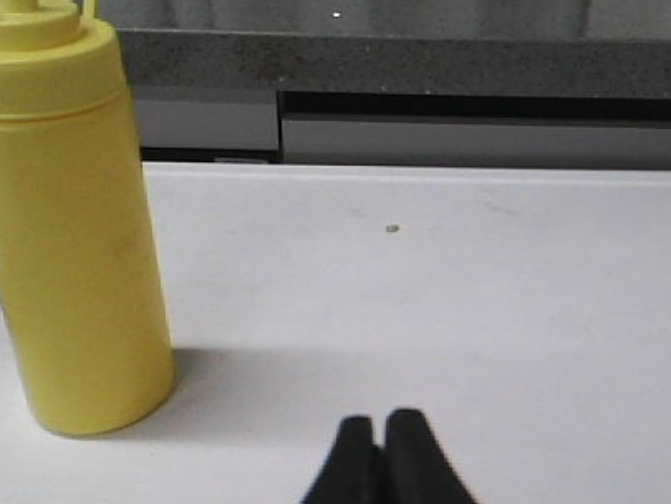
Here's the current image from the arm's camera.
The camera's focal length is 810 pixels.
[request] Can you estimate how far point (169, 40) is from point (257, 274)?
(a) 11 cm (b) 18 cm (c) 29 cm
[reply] (b) 18 cm
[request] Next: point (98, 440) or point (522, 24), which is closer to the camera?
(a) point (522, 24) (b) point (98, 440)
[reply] (b) point (98, 440)
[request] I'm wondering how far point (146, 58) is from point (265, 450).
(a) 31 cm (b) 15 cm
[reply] (a) 31 cm
